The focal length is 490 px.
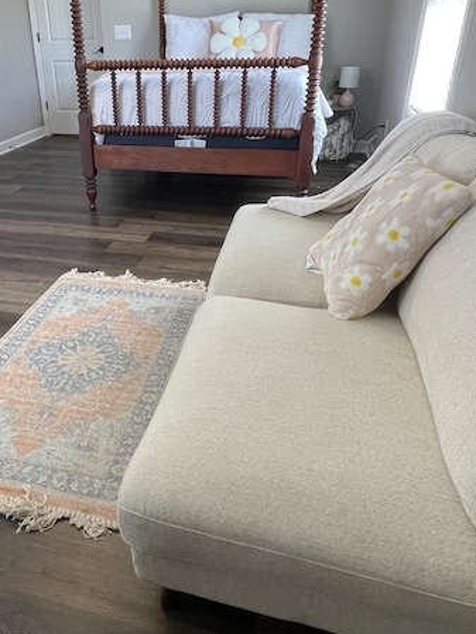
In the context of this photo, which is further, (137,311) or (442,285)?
(137,311)

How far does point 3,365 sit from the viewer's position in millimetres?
1720

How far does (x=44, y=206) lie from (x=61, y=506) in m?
2.46

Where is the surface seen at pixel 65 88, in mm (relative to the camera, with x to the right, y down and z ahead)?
(-1931, -2564, 4966)

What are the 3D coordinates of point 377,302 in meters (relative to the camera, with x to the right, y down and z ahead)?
(0.35, -0.05, 1.37)

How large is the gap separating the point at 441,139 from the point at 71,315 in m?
1.54

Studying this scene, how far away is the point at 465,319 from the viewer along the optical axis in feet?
3.39

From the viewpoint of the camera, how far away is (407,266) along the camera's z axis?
132 centimetres

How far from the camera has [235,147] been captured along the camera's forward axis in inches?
114

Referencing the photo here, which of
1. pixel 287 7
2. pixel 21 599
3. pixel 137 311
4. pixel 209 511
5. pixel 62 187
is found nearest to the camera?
pixel 209 511

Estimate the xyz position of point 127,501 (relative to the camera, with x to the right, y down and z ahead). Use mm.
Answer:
(-199, 317, 860)

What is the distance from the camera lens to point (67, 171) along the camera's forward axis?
13.0 feet

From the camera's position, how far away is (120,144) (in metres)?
2.95

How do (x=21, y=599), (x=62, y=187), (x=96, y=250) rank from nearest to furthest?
1. (x=21, y=599)
2. (x=96, y=250)
3. (x=62, y=187)

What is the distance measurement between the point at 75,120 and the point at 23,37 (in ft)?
3.29

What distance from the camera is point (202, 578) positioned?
949mm

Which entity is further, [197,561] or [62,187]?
[62,187]

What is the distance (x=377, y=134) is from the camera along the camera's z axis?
4.37 meters

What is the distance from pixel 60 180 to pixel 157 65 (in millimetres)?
1502

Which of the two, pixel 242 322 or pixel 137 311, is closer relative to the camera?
pixel 242 322

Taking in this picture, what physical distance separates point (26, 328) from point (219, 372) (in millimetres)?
1168

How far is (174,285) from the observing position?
2.27 m

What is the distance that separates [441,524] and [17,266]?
2.22 m
